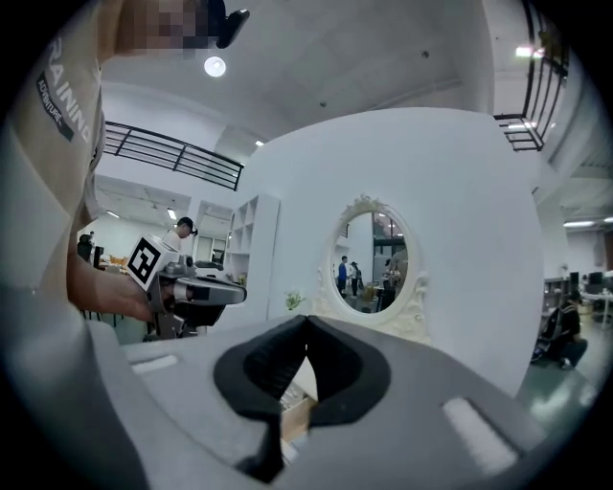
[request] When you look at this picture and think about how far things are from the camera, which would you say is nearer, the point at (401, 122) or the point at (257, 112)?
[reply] the point at (401, 122)
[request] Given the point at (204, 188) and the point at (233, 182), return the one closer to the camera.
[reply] the point at (204, 188)
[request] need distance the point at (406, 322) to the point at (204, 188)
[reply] 4.23 m
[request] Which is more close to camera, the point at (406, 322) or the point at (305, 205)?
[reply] the point at (406, 322)
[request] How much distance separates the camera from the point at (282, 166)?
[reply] 1.77 m
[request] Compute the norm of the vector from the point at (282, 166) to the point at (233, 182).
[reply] 2.66 m
